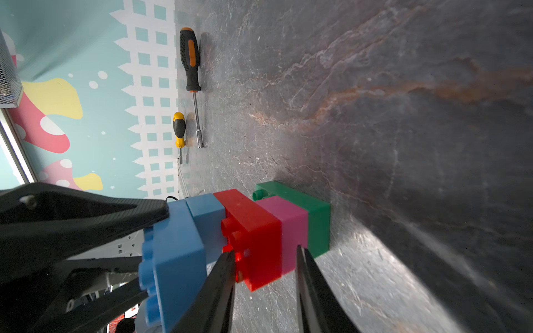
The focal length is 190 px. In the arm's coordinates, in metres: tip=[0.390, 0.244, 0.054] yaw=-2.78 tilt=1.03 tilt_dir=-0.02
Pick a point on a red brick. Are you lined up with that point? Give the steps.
Red brick: pixel (254, 225)
Where the gripper would land if lowered vertically: (272, 269)
Offset right in the picture ~ -0.010 m
Offset up in the picture ~ 0.020 m
Picture right, in the arm's axes = (cos(yaw), sin(yaw)) = (cos(-2.78), sin(-2.78)) = (-0.935, -0.354)
Picture up, in the arm's axes = (-sin(yaw), cos(yaw)) = (0.354, -0.935)
Move = offset right * picture right + offset up * picture up = -0.010 * (-0.935, -0.354) + 0.020 * (0.354, -0.935) = (0.016, -0.015) m
New position = tip + move = (0.390, 0.244) + (0.016, -0.015) = (0.406, 0.229) m
Distance to move = sqrt(0.016**2 + (-0.015)**2) = 0.022 m
Lined up (within 0.02 m)? 0.022 >= 0.02, so no
